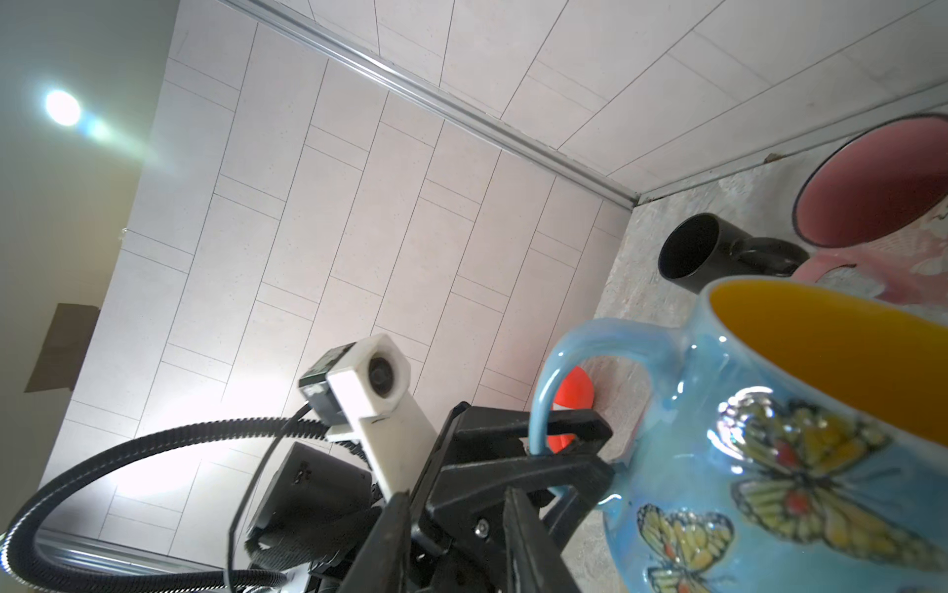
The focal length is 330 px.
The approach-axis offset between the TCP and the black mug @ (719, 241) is 297 mm.
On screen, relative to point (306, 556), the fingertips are higher.
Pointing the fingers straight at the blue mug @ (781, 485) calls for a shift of 83 mm to the right and 13 mm up.
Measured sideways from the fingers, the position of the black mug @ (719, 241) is 281 mm to the right.
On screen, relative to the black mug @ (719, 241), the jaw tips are lower.
